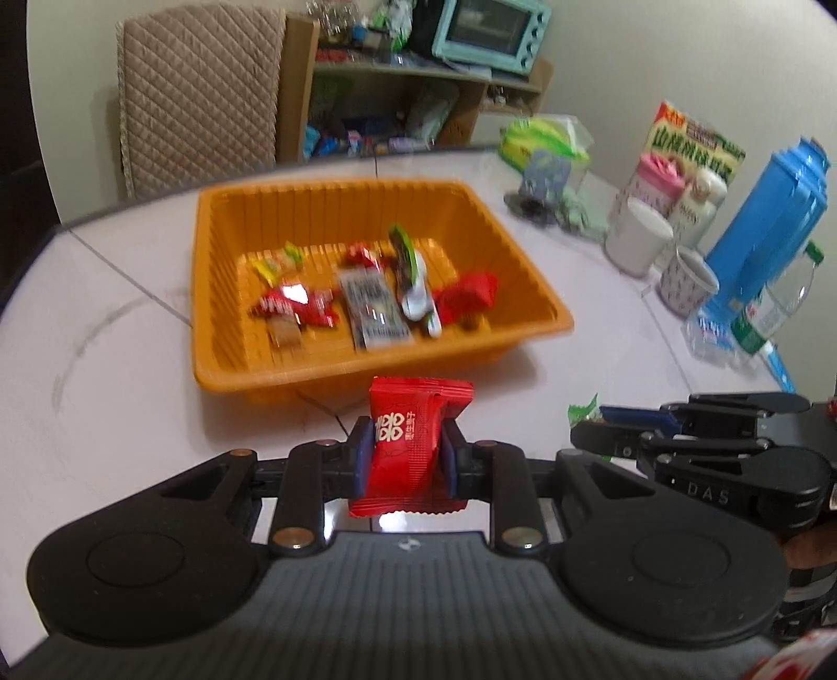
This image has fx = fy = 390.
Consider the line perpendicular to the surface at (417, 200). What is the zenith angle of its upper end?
74 deg

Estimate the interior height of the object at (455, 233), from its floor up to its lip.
65 millimeters

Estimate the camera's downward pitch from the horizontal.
49 deg

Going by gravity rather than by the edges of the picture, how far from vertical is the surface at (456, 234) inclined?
14 deg

